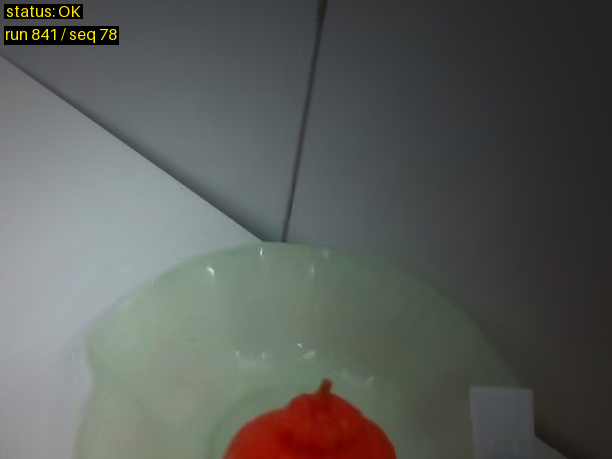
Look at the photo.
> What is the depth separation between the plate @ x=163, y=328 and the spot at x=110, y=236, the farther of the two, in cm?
11.1 cm
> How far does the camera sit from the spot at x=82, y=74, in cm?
60.6 cm
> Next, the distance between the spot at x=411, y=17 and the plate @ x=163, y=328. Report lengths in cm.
20.6 cm
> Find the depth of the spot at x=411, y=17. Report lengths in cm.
38.6 cm
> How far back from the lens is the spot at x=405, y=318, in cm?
43.0 cm
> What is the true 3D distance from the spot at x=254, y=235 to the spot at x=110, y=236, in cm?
9.9 cm
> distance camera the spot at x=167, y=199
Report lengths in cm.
55.2 cm
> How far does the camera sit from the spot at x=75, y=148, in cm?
58.3 cm
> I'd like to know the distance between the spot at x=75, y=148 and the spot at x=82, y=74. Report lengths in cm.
6.5 cm
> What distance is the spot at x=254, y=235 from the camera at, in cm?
54.4 cm
